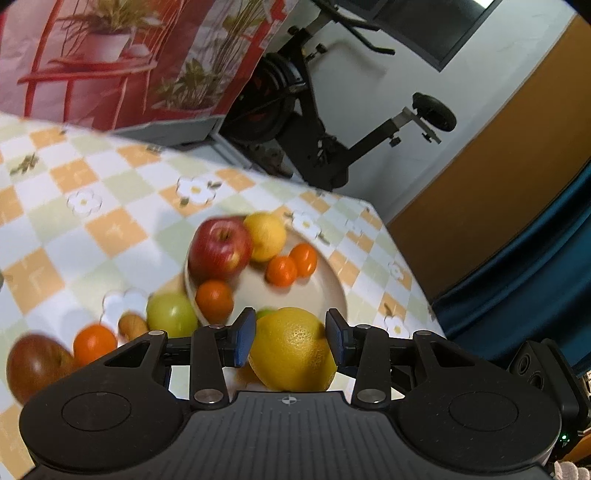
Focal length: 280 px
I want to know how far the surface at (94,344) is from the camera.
6.1in
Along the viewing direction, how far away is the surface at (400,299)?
17.6in
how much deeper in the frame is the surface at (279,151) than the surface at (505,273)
29.6in
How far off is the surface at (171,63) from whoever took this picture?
27.4in
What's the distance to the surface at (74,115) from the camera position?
21.1in
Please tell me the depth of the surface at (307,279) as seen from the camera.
13.8in
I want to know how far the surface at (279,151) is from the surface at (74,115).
41.7in
